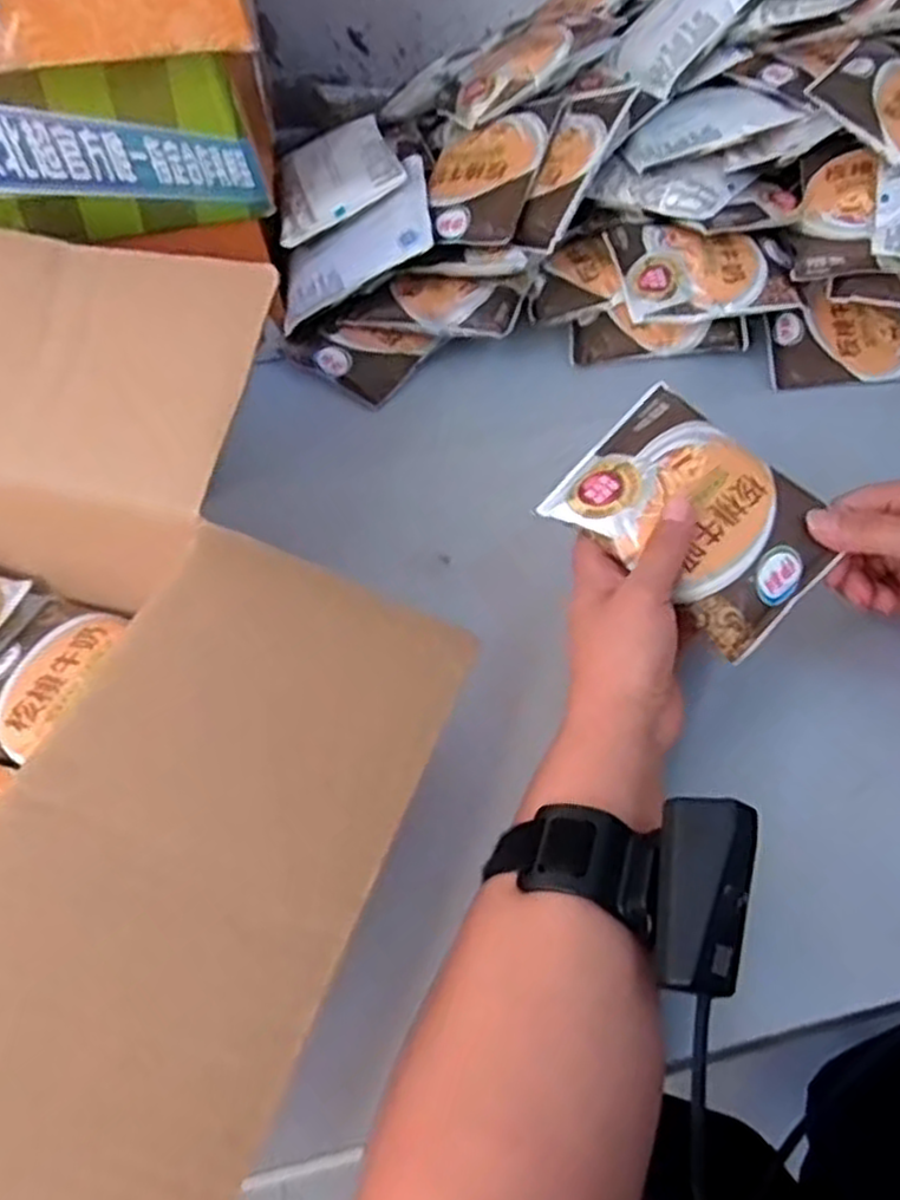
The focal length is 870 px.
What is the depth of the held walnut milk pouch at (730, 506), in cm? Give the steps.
Edges: (595, 446), (797, 601)
Actual size ≈ 12.8 cm
Apparent size = √((797 - 595)² + (601 - 446)²) = 255 px
Distance from the camera = focal length × actual size / apparent size = 870 × 12.8 / 255 = 43.7 cm
